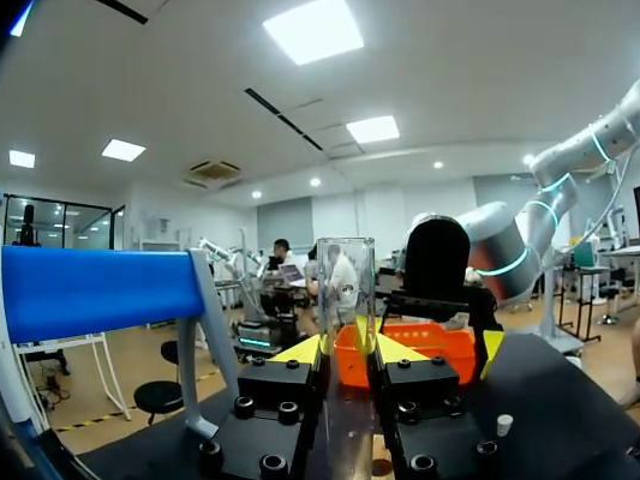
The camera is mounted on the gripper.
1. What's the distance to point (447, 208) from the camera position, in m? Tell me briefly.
Close to 4.79 m.
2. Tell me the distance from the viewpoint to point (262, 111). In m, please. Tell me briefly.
About 2.50 m.
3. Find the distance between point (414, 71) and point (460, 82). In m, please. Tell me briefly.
0.53 m
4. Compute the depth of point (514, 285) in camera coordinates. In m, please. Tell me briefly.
Its depth is about 0.32 m.
